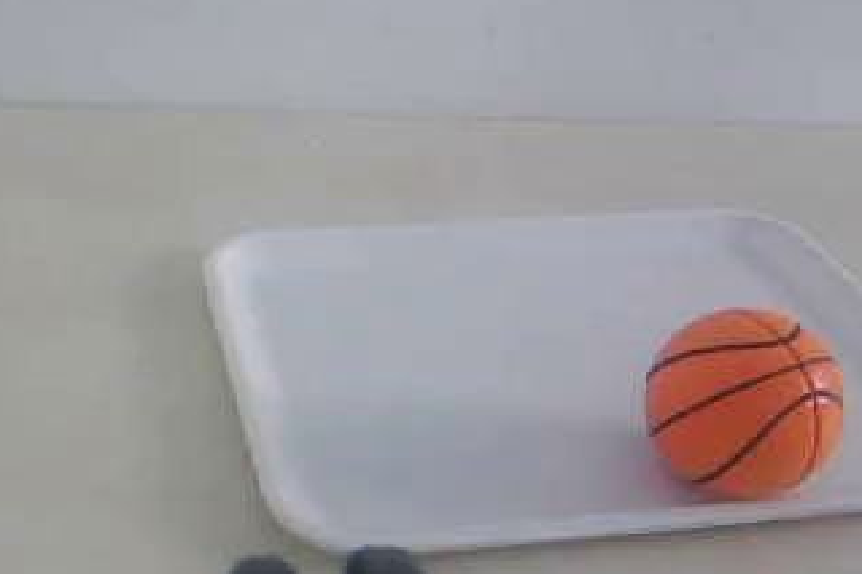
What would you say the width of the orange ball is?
5.8 cm

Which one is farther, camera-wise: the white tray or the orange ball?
the white tray

